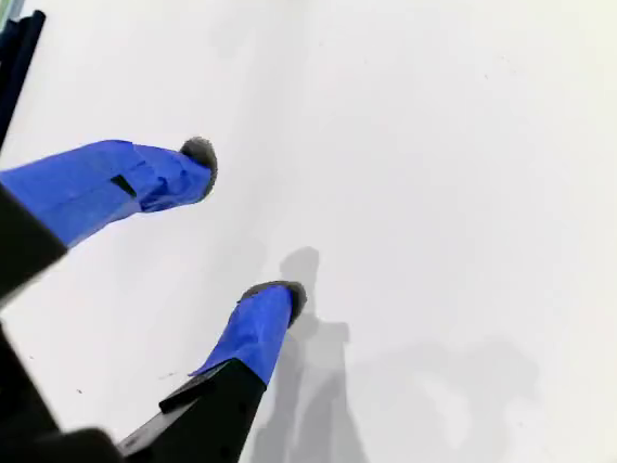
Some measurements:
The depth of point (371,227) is 15.7 cm.
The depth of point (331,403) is 15.0 cm.
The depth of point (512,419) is 11.7 cm.
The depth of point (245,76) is 22.1 cm.
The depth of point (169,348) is 20.4 cm.
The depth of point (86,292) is 25.8 cm.
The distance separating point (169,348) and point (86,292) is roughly 8.1 cm.
